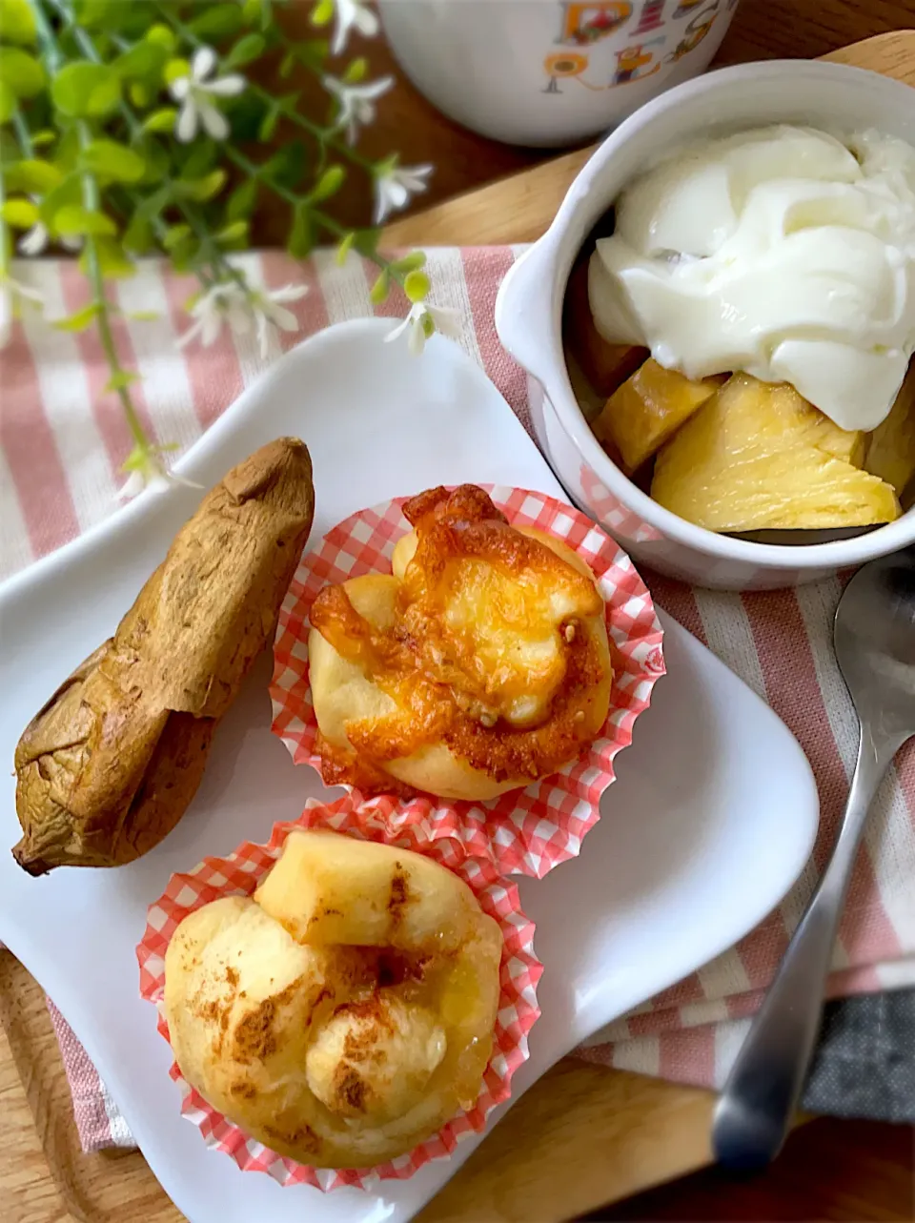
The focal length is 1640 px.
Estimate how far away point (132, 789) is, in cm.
29.3
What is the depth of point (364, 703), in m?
0.303
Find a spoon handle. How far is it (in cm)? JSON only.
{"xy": [793, 996], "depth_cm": 32.1}
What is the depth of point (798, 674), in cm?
33.3
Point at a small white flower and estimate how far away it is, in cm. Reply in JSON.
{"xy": [242, 312], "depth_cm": 25.7}
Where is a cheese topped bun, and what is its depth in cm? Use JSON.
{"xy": [336, 1001], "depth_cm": 29.6}
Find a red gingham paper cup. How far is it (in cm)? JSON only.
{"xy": [247, 882], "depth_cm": 31.8}
